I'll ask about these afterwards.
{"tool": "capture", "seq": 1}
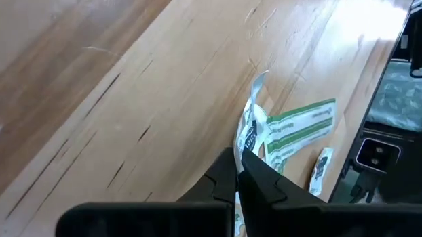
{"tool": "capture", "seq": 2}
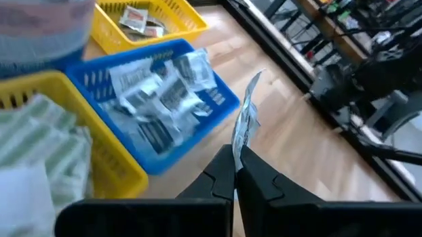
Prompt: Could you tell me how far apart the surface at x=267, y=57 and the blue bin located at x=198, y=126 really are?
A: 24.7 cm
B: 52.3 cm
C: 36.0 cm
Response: C

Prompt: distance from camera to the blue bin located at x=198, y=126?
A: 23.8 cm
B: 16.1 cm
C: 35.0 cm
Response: A

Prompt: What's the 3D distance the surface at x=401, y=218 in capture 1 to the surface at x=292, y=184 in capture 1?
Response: 3.3 cm.

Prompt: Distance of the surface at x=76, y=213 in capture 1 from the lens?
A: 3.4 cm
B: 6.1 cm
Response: A

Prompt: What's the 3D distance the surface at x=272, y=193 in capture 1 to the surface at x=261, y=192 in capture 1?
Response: 0.3 cm.

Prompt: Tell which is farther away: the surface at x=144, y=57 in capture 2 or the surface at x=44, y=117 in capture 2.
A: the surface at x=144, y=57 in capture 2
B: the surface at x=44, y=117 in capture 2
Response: A

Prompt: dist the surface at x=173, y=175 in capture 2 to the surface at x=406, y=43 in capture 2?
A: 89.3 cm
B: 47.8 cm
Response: B

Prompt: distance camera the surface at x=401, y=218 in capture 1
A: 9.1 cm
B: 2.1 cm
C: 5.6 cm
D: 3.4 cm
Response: D

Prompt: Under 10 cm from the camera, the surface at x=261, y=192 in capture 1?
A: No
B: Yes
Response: B

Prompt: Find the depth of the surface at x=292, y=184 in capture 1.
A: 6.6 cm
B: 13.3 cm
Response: A

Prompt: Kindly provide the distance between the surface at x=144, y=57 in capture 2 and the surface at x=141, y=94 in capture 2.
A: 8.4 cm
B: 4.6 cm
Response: B

